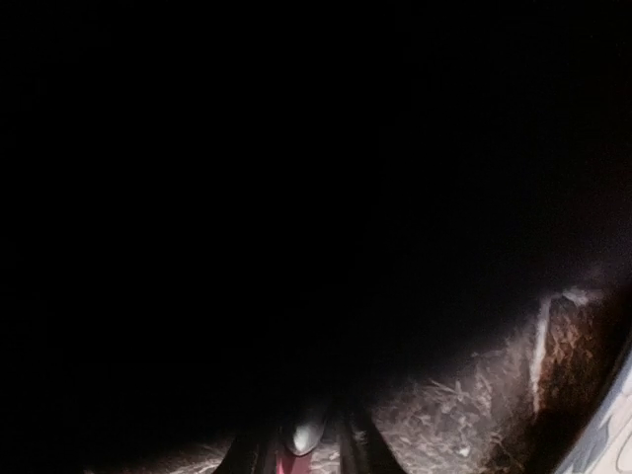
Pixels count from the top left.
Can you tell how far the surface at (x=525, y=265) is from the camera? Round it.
8 centimetres
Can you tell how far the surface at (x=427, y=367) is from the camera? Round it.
9 centimetres
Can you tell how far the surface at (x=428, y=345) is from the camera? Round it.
9 centimetres
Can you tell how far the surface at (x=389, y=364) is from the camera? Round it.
9 centimetres
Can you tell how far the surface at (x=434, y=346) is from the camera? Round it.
9 centimetres
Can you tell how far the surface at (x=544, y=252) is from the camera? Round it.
8 centimetres
